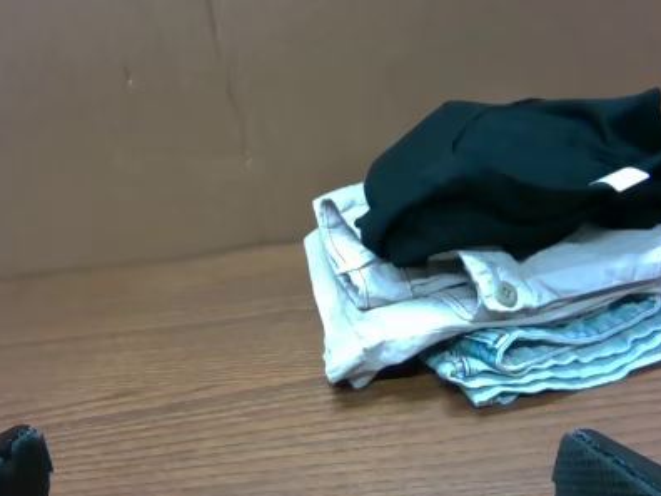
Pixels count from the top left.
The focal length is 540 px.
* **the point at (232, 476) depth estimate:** 33.0 cm
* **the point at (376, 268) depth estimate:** 39.6 cm
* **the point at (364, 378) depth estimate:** 38.1 cm
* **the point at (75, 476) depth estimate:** 34.9 cm
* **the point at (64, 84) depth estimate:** 55.7 cm
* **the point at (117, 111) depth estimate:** 57.2 cm
